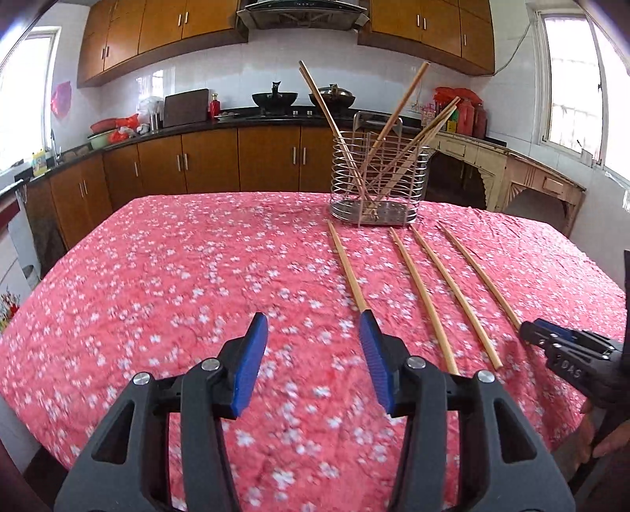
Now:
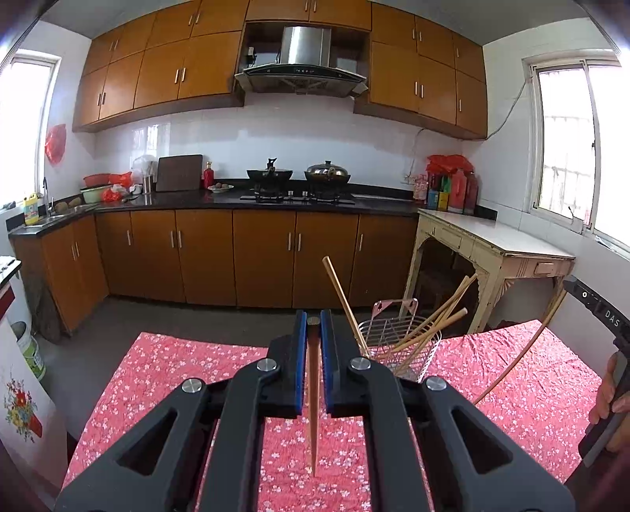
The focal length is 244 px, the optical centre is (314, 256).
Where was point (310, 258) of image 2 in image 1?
[315, 172]
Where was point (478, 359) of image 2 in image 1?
[485, 223]
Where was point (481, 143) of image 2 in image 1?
[489, 79]
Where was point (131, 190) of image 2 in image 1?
[138, 130]
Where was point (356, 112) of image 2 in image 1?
[360, 43]
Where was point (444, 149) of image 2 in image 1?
[451, 83]
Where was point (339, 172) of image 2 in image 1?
[343, 93]
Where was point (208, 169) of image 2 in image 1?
[214, 101]
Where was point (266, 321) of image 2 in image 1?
hidden
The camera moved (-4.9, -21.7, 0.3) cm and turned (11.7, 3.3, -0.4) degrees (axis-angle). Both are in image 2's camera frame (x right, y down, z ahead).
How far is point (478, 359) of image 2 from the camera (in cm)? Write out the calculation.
In image 1: (485, 223)
Lens distortion: too large to triangulate
Estimated depth ≈ 43.1 cm
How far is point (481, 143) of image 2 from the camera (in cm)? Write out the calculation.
In image 1: (489, 79)
Lens distortion: too large to triangulate
Estimated depth ≈ 155.0 cm
